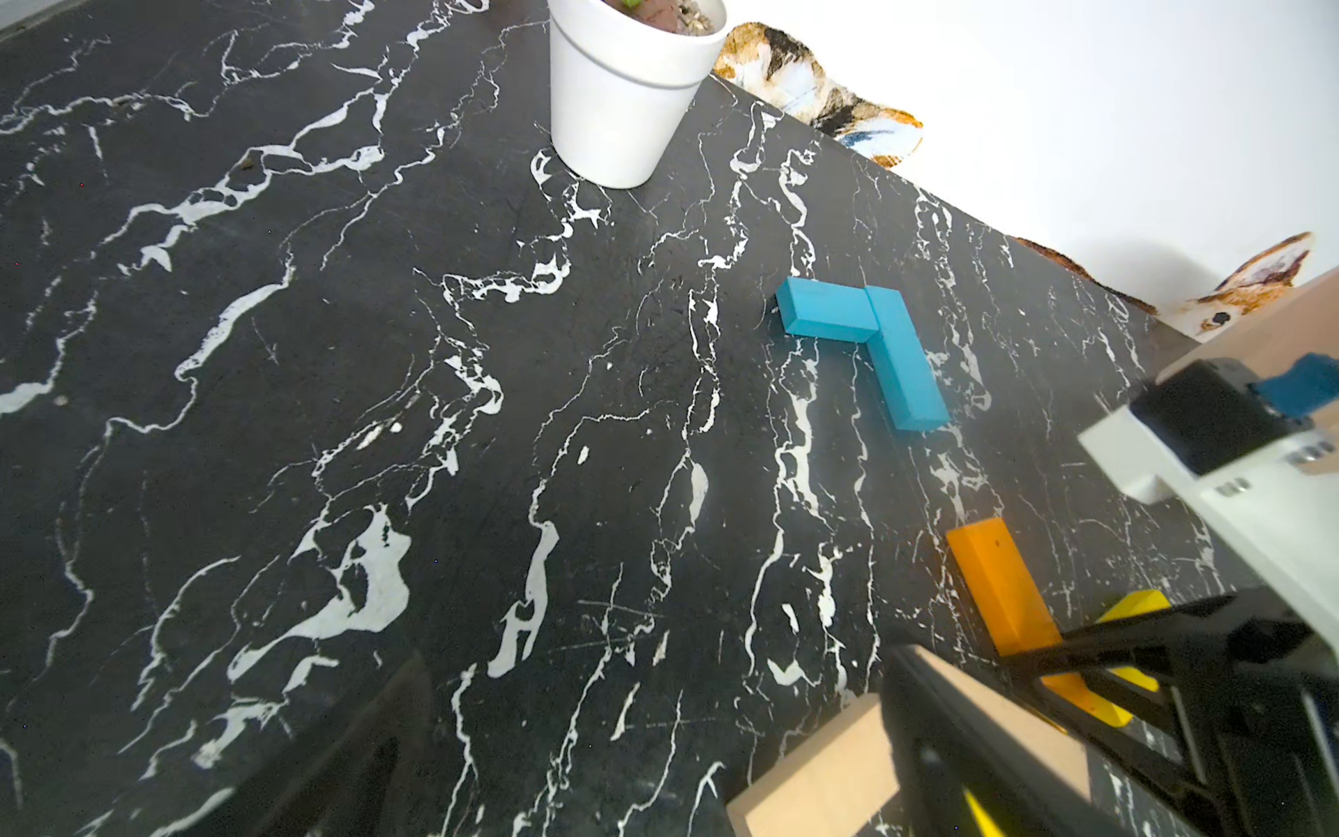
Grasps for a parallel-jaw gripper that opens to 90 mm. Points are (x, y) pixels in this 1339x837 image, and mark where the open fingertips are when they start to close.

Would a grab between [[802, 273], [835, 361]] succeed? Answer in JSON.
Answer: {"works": true}

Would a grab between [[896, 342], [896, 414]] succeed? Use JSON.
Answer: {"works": false, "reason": "too_narrow"}

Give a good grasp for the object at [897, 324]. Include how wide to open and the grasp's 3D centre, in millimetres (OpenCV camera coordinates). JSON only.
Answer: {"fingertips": [[810, 269], [842, 371]], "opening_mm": 73, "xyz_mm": [104, -51, 289]}

